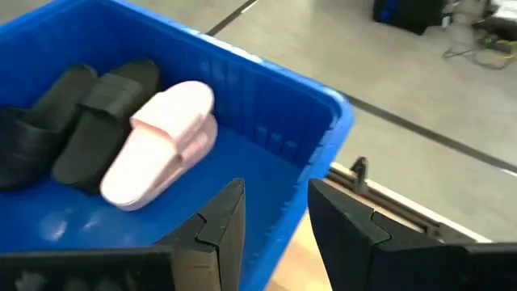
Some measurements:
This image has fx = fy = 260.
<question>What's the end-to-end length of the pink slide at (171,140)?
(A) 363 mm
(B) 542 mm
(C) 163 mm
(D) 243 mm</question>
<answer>(D) 243 mm</answer>
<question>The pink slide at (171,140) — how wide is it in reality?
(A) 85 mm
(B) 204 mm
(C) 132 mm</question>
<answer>(C) 132 mm</answer>
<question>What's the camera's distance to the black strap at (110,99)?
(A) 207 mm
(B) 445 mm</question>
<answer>(B) 445 mm</answer>
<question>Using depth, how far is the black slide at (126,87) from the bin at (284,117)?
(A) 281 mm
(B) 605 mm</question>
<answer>(A) 281 mm</answer>
